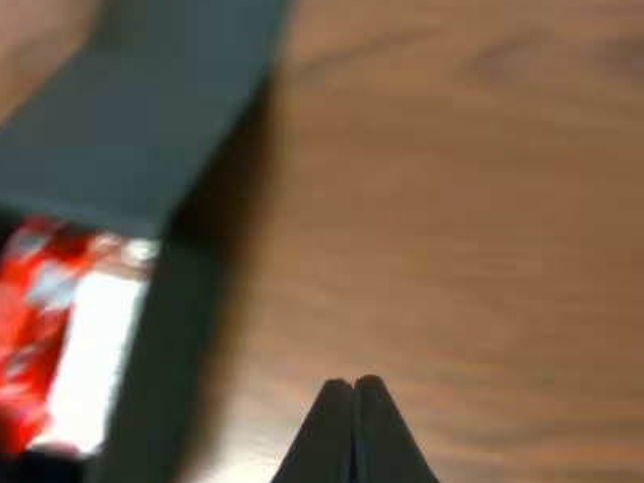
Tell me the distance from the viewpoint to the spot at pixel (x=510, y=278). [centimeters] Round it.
32 centimeters
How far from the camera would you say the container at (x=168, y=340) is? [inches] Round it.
13 inches
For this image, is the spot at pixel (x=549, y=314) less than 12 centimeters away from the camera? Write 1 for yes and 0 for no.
0
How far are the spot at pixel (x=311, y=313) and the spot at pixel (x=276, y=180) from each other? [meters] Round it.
0.10 meters
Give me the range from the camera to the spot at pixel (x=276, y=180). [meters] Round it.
0.38 meters
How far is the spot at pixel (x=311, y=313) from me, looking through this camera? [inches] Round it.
14 inches
